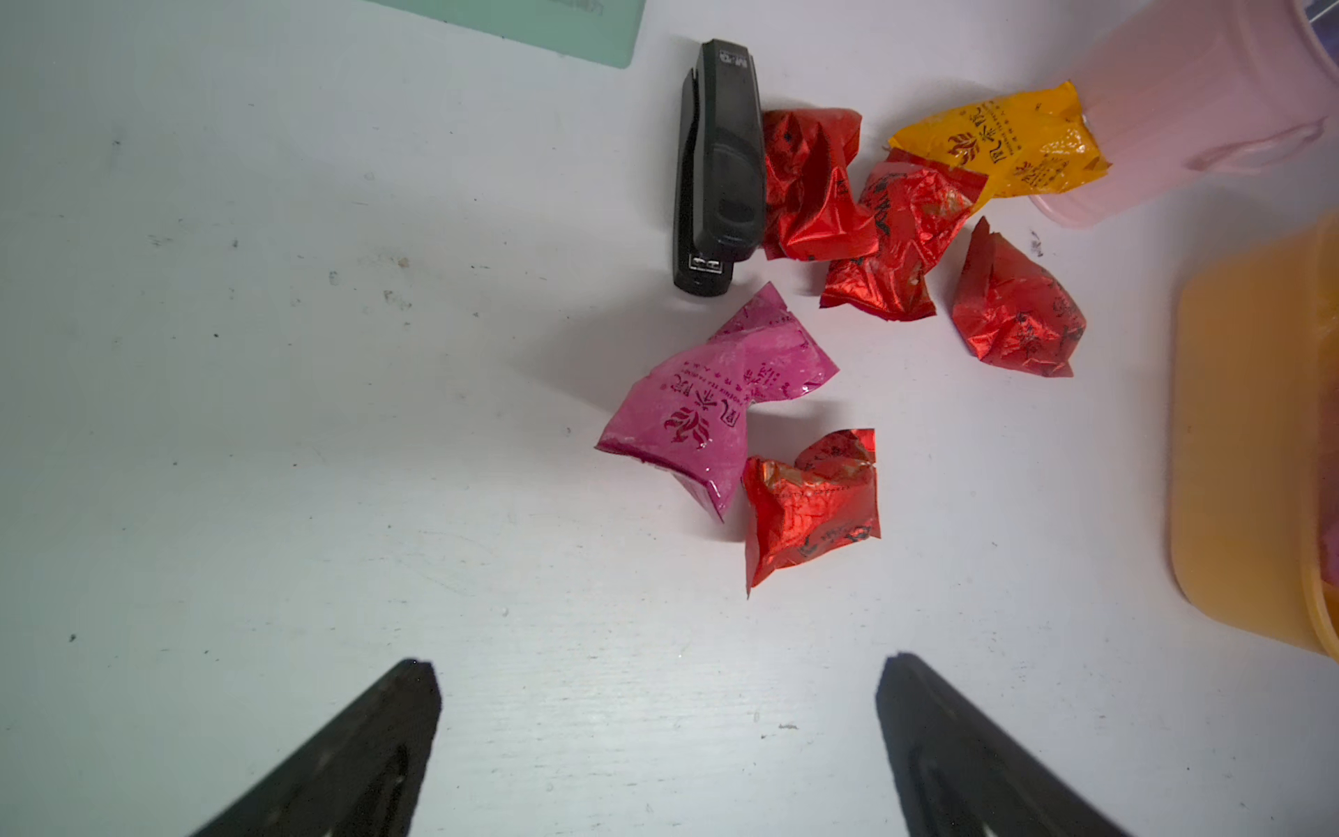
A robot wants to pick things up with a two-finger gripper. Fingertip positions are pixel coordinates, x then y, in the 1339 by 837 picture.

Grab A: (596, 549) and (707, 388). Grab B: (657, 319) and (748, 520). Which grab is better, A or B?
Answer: B

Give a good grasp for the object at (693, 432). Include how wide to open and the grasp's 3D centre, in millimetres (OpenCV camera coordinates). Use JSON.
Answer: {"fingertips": [[649, 335], [746, 490]], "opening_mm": 74, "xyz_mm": [15, 0, 198]}

